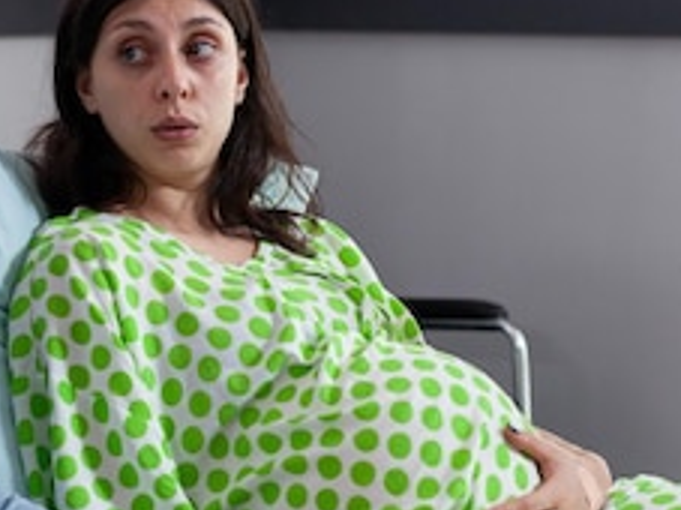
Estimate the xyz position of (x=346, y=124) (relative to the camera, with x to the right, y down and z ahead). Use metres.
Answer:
(0.01, -0.24, 4.19)

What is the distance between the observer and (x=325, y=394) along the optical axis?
232cm

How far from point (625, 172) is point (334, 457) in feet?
5.45

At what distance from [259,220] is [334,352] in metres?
0.25

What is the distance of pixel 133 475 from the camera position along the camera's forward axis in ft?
7.37

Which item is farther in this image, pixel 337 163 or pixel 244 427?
pixel 337 163

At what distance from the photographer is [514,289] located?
3.97 m

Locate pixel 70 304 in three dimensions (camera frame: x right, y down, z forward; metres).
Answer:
(-0.27, 0.05, 2.31)

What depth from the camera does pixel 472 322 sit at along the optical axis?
3200 mm

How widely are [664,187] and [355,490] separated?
1.65 m

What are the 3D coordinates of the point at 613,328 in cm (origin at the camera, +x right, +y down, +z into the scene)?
(45, 12, 386)

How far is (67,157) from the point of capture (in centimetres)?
257

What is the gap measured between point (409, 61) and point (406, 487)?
1925 millimetres

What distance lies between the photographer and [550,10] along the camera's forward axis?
3853 millimetres

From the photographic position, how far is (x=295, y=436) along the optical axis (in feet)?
7.51

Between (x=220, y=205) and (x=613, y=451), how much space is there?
1500mm

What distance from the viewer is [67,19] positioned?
8.43 ft

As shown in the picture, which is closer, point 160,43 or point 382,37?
point 160,43

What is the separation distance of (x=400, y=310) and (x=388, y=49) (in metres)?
1.55

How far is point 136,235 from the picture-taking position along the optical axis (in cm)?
242

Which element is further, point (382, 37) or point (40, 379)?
point (382, 37)
